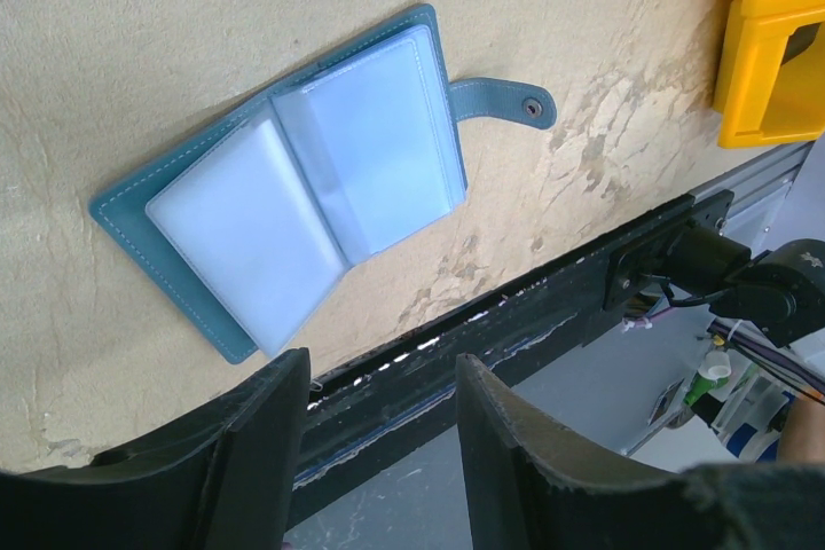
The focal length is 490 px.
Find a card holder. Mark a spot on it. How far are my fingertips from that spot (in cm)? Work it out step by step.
Where the fingertips would meet: at (381, 360), depth: about 14.8 cm
Card holder: at (320, 174), depth: about 21.7 cm
Ahead = object depth - fingertip depth = 21.7 - 14.8 = 6.9 cm
Right of the fingertips: about -3.1 cm
Down from the fingertips: about -7.0 cm
Total distance = sqrt(ahead^2 + right^2 + down^2) = sqrt(6.9^2 + (-3.1)^2 + (-7.0)^2) = 10.3 cm
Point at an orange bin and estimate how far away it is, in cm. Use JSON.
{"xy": [799, 94], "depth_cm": 39.5}
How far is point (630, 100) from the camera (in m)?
0.34
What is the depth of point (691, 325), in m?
0.71
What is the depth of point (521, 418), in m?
0.09
